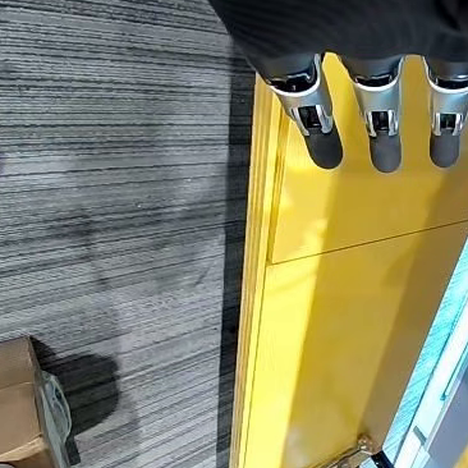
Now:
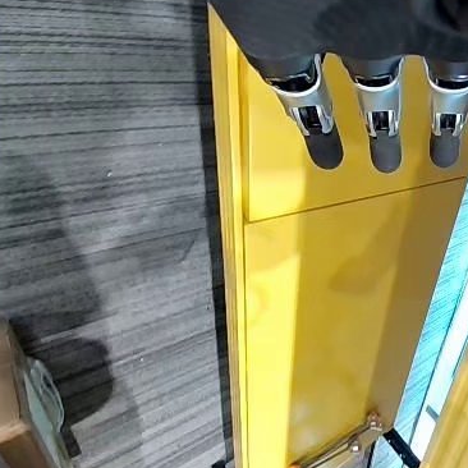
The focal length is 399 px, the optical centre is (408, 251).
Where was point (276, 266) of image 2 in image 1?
[290, 303]
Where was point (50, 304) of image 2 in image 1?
[70, 323]
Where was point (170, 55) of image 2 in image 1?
[207, 101]
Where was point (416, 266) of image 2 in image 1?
[417, 301]
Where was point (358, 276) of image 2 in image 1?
[363, 311]
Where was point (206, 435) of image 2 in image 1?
[200, 448]
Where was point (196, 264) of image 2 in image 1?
[209, 287]
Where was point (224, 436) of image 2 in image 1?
[217, 450]
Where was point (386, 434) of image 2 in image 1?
[374, 455]
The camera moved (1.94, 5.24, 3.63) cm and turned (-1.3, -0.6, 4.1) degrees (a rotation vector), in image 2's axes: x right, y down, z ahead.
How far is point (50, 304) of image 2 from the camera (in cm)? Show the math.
Same point in image 1: (70, 323)
Lens distortion: small
Corrected for the turn = (70, 323) rotated by (1.3, 0.6, -4.1) degrees = (84, 337)
Disparity in x = 84 - 50 = 34 px
Pixels from centre = 84 - 408 = -324 px
Depth = (focal length * move right - pixels from centre * move ahead) / disparity = (399 * 1.94 - (-324) * 3.63) / 34 = (774.06 - (-1176.12)) / 34 = 1950.18 / 34 = 57.4 cm
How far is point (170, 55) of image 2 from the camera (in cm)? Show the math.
Same point in image 1: (207, 101)
Lens distortion: small
Corrected for the turn = (207, 101) rotated by (1.3, 0.6, -4.1) degrees = (200, 106)
Disparity in y = 106 - 55 = 51 px
Pixels from centre = 106 - 251 = -145 px
Depth = (focal length * move down - pixels from centre * move ahead) / disparity = (399 * 5.24 - (-145) * 3.63) / 51 = (2090.76 - (-526.35)) / 51 = 2617.11 / 51 = 51.3 cm
